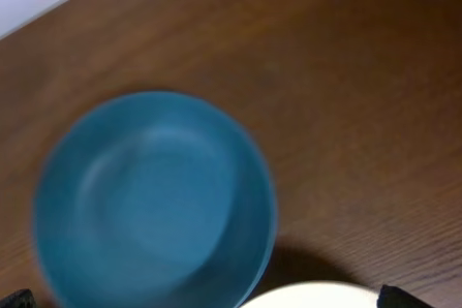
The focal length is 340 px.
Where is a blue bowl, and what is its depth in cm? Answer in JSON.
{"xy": [155, 211], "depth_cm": 31.5}
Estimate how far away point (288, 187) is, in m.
0.301
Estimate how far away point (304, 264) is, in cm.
29.0
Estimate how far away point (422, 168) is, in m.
0.286
